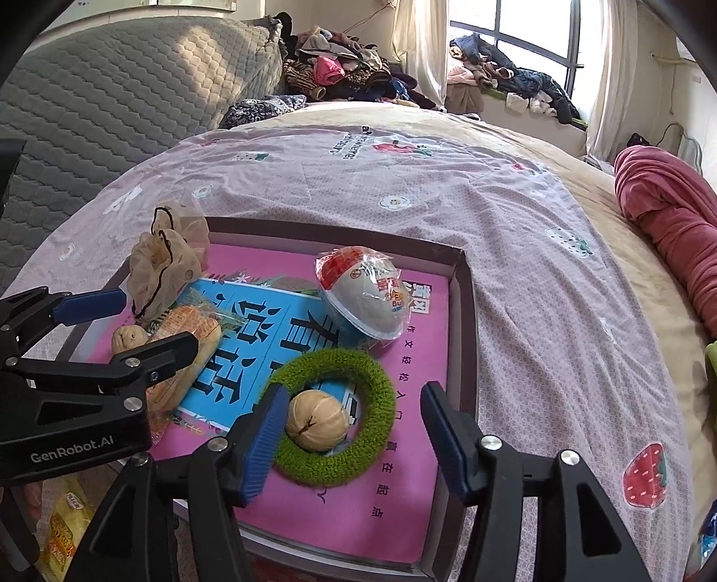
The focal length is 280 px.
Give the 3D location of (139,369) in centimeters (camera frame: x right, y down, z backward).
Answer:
(-9.0, 3.0, -8.7)

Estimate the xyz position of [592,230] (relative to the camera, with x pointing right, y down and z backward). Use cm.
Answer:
(36.8, -10.5, -32.6)

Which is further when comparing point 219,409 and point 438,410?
point 219,409

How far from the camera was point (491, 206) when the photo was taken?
31.1 cm

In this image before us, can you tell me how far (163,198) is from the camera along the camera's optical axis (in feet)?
1.172

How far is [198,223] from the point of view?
219mm

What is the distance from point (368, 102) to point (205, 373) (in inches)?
57.57

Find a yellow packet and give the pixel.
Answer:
[64, 527]

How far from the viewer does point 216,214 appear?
303mm

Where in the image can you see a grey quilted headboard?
(105, 108)

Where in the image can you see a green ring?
[381,407]

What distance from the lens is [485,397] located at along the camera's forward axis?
16.0cm

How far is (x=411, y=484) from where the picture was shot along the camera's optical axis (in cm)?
12.1

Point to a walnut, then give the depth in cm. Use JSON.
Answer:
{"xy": [126, 338], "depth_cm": 15.1}

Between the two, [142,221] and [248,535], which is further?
[142,221]

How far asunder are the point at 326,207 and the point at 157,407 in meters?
0.259

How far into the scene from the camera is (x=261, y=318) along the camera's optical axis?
200 millimetres

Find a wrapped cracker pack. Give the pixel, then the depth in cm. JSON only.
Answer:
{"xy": [203, 335], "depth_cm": 16.6}

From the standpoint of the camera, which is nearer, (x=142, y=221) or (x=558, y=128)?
(x=142, y=221)

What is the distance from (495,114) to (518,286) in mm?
2495

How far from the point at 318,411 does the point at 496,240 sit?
0.814ft

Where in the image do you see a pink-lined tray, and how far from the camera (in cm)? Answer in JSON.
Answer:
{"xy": [468, 325], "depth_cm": 17.4}

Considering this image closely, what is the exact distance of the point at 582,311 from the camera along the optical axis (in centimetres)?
20.9
